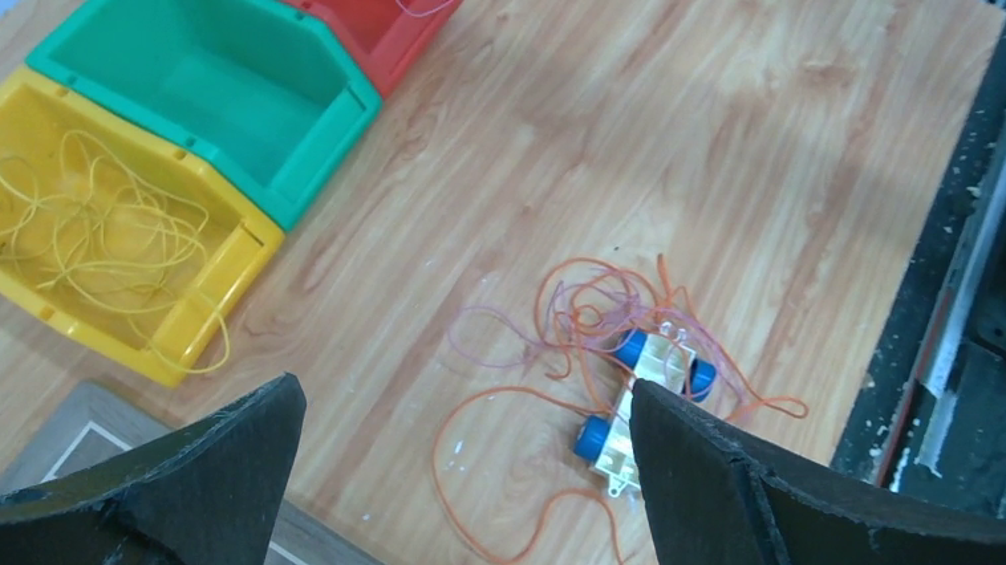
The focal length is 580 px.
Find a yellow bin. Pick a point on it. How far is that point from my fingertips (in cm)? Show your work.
Where the fingertips would meet: pixel (464, 391), depth ~ 14.9 cm
Yellow bin: pixel (209, 299), depth ~ 33.3 cm
Forward = object depth - fingertip depth = 33.3 - 14.9 = 18.4 cm
Right of the fingertips ~ -15.0 cm
Down from the fingertips ~ -3.2 cm
Total distance = sqrt(forward**2 + right**2 + down**2) = sqrt(18.4**2 + (-15.0)**2 + (-3.2)**2) = 24.0 cm
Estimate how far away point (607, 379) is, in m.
0.382
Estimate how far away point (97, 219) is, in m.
0.397
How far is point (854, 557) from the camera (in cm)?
6.4
